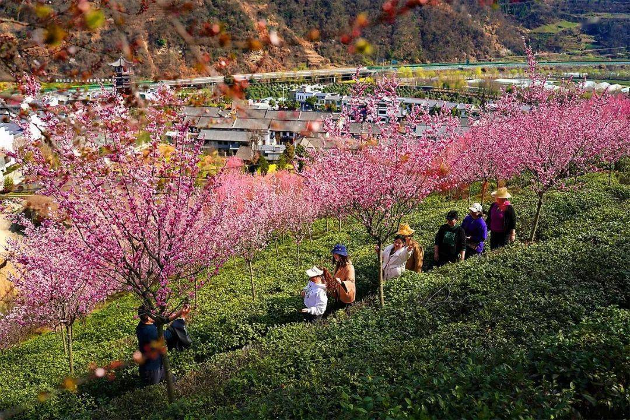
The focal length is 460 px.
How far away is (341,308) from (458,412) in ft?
12.9

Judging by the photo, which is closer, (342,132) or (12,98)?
(12,98)

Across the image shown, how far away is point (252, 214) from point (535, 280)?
10.0 metres

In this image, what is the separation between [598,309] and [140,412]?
5.52 m

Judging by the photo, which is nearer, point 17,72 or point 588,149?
point 17,72

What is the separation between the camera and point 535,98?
35.8 feet

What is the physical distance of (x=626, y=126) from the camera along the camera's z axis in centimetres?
1953

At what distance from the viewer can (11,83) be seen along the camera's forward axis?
4484 millimetres

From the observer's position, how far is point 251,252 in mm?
14539

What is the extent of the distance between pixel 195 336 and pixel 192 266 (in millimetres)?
2162

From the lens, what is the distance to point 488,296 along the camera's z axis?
6.25 m

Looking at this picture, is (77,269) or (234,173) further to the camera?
(234,173)

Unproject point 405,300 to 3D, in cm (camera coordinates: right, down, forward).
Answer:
(134, 133, 684)

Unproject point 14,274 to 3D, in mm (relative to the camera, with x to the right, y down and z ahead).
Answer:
(-13794, 2957, 21203)

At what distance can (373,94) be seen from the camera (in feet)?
24.6

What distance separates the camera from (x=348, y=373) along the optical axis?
15.1 feet

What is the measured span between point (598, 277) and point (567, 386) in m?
3.11

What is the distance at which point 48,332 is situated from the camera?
14.6 m

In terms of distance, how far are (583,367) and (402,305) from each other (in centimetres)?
310

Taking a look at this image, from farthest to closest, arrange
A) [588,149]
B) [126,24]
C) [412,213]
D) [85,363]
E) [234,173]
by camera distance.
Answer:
[234,173]
[412,213]
[588,149]
[85,363]
[126,24]

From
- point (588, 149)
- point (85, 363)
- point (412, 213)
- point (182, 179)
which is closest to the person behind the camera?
point (182, 179)

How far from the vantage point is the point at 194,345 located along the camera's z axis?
306 inches

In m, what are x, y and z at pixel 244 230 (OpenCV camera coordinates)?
(-2.21, 0.65, 14.41)
